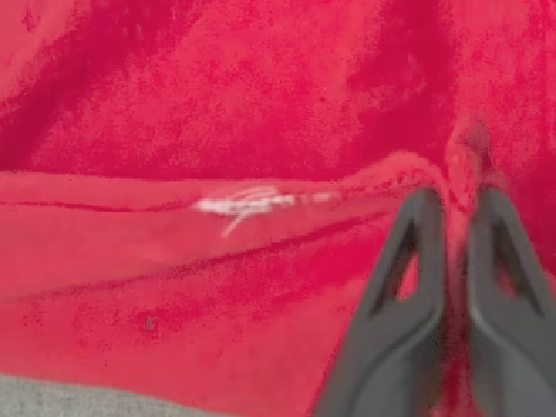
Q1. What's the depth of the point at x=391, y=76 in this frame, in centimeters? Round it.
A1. 15

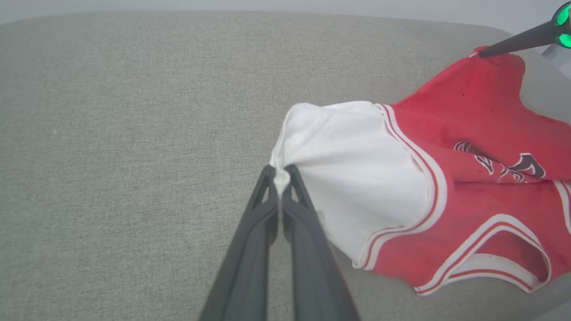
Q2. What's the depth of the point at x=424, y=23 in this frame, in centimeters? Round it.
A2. 46

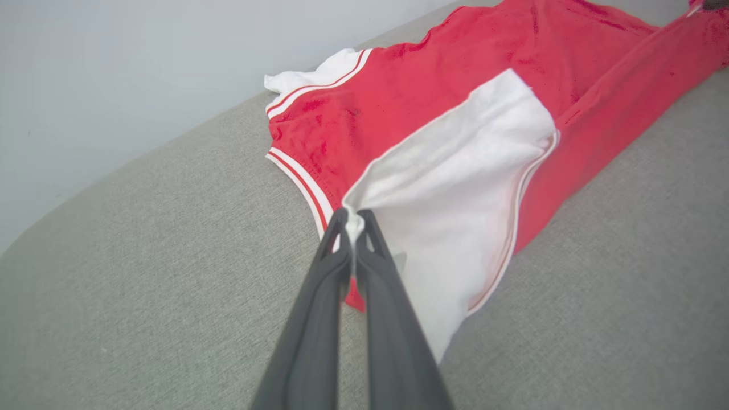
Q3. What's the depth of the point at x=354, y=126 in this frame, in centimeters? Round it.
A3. 26

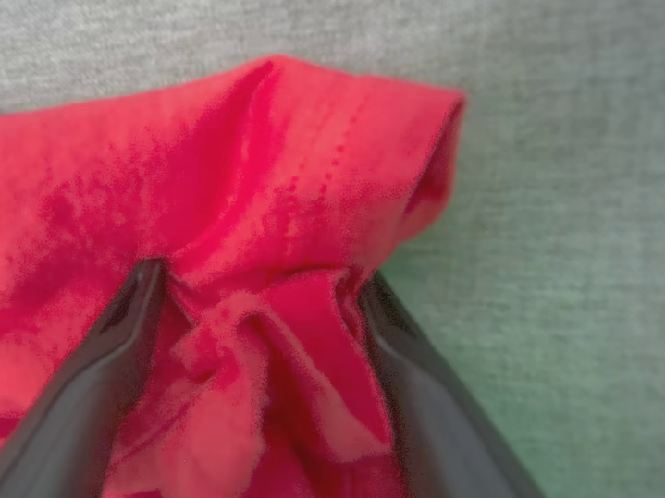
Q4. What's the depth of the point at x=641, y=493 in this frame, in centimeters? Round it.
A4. 10

